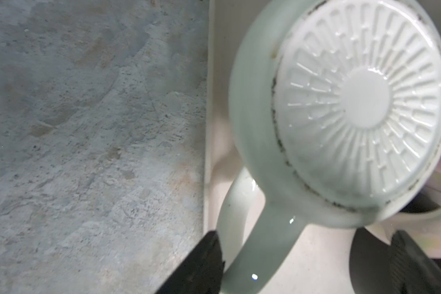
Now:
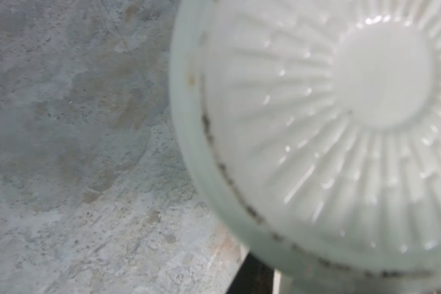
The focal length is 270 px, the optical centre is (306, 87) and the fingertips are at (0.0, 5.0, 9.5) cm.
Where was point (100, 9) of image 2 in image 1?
out of view
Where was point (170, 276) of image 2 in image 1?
[125, 210]
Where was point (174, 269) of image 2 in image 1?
[129, 204]
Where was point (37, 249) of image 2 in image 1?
out of view
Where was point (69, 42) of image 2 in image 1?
out of view
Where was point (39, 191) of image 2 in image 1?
out of view
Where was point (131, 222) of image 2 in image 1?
[86, 157]
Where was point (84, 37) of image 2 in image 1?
out of view
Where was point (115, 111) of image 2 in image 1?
[81, 47]
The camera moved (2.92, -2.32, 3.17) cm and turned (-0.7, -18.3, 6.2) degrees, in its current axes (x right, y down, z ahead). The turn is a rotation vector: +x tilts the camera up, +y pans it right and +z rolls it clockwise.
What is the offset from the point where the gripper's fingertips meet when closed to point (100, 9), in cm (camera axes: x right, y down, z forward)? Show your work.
Same point in image 1: out of view, so can't triangulate
Depth by eye ≈ 13.9 cm
Right of the camera ≈ -10.6 cm
Down from the camera ≈ -3.8 cm
Offset = (right, down, depth) - fingertips = (-10.6, -3.8, 13.9) - (0.0, 5.0, 9.5) = (-10.6, -8.8, 4.4) cm
Between the fingers? no
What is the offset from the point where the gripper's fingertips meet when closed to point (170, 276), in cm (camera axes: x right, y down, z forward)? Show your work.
Same point in image 1: (125, 210)
Lens distortion: small
Without the rotation = (125, 210) rotated by (0.7, 18.3, -6.2) degrees = (243, 202)
Parallax in y = 202 - 276 = -74 px
Pixels from centre = 202 - 87 = 115 px
Depth = (focal length · move down - pixels from centre · move ahead) / parallax = (270 · (-2.32) - 115 · 3.17) / (-74) = (-626.4 - 364.55) / (-74) = -990.95 / (-74) = 13.4 cm
Right of the camera ≈ -6.7 cm
Down from the camera ≈ 8.8 cm
Offset = (right, down, depth) - fingertips = (-6.7, 8.8, 13.4) - (0.0, 5.0, 9.5) = (-6.7, 3.8, 3.9) cm
Between the fingers? no
